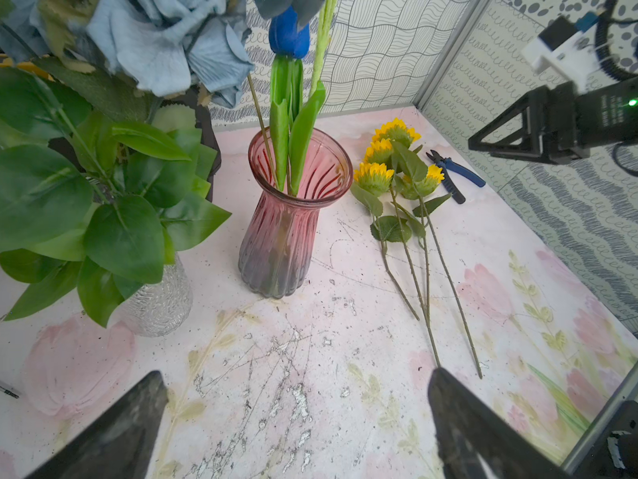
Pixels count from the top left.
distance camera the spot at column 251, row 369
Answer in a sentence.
The distance from the camera to the spot at column 251, row 369 is 13.4 in.
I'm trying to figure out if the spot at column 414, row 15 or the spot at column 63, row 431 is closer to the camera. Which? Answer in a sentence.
Between the spot at column 414, row 15 and the spot at column 63, row 431, the one more in the foreground is the spot at column 63, row 431.
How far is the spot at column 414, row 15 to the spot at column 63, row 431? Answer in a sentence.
Between the spot at column 414, row 15 and the spot at column 63, row 431, the distance is 35.0 in.
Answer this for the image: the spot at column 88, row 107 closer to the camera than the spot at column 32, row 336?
yep
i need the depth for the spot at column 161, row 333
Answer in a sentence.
The distance from the camera to the spot at column 161, row 333 is 12.5 in.
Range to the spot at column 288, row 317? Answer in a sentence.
The estimated depth of the spot at column 288, row 317 from the camera is 15.3 in.
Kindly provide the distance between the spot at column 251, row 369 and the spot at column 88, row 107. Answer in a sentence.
Between the spot at column 251, row 369 and the spot at column 88, row 107, the distance is 12.0 in.
